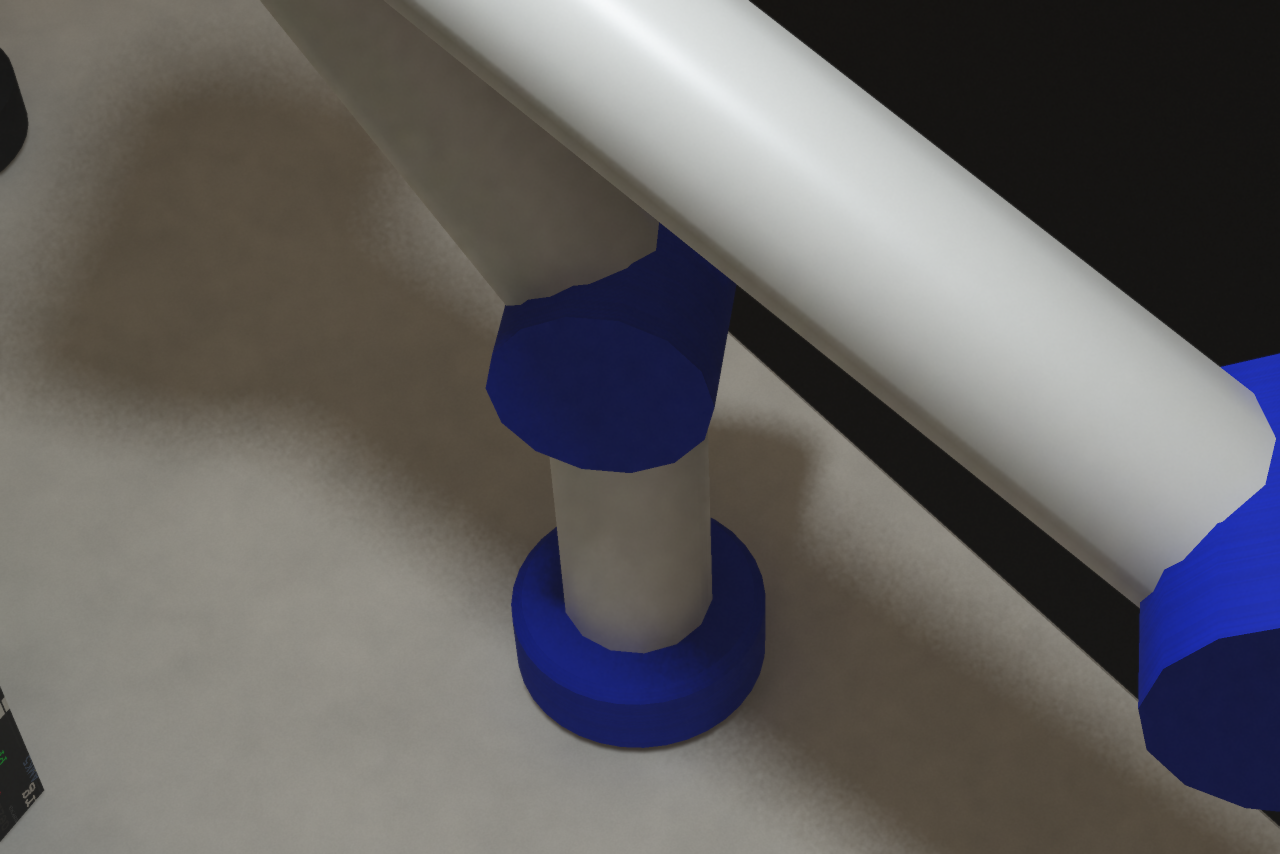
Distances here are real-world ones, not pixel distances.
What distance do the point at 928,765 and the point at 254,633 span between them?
25.6 centimetres

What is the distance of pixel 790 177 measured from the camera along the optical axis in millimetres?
516

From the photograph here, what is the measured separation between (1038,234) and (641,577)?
297 mm

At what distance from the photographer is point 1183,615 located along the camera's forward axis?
491mm

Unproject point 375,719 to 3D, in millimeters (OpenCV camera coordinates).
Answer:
(-96, 107, 851)

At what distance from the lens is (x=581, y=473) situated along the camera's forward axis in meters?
0.756

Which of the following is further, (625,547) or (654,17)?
(625,547)

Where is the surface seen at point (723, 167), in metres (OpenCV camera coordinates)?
(0.019, -0.058, 0.521)

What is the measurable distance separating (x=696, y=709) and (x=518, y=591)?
78 millimetres

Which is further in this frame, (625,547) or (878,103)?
(625,547)

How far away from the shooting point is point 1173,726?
1.650ft

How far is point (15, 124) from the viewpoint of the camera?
1050 millimetres

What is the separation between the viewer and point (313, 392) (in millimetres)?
958

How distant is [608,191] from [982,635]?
0.269 m

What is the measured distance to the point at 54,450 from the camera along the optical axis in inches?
37.13

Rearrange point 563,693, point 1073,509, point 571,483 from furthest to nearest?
point 563,693 > point 571,483 > point 1073,509

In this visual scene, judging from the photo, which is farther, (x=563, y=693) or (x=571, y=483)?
(x=563, y=693)

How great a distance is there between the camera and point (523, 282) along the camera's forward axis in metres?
0.690

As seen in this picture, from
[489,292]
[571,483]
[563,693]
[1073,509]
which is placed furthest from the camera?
[489,292]

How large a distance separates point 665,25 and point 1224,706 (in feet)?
0.632

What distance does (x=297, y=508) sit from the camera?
36.14 inches

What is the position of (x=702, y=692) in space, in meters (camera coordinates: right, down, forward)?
(0.022, 0.093, 0.818)

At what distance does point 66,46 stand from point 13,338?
19.2 cm
